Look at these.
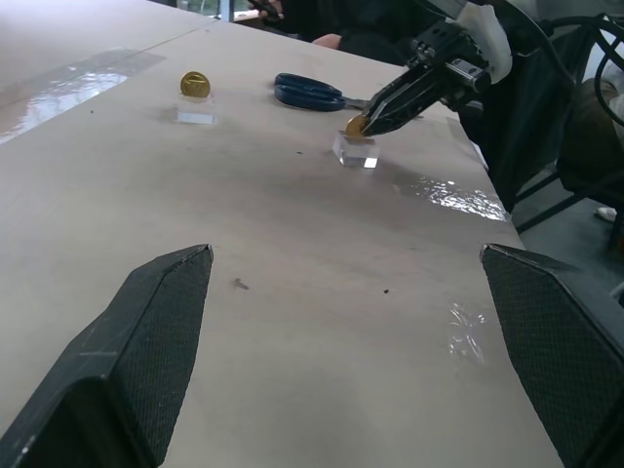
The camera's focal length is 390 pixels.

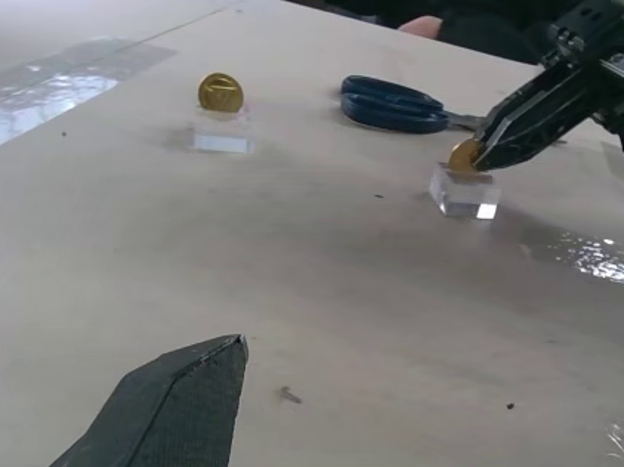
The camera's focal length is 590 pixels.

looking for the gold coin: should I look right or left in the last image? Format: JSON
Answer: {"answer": "left"}
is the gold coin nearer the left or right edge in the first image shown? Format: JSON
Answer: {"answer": "left"}
